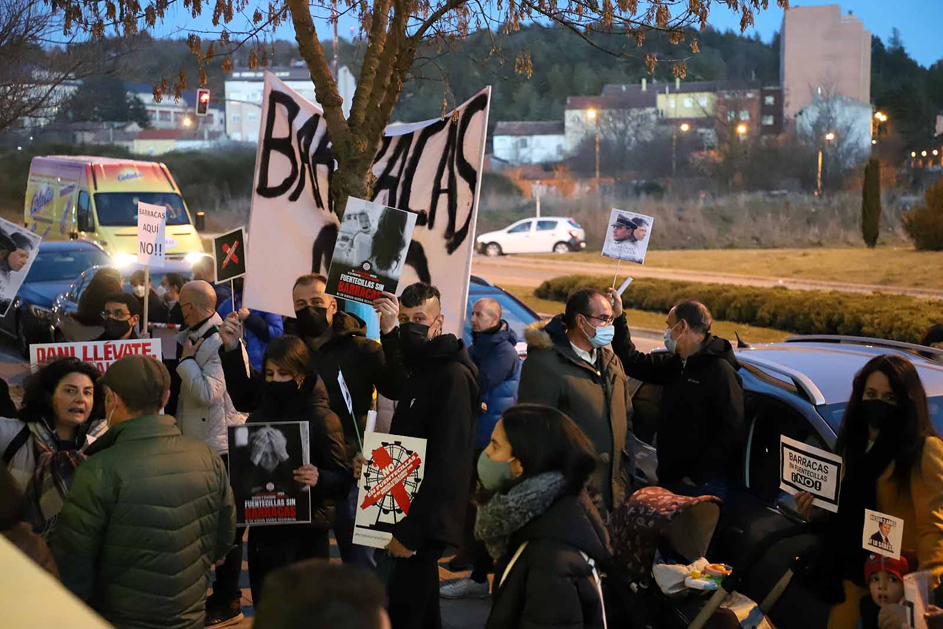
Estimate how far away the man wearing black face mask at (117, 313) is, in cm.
689.8
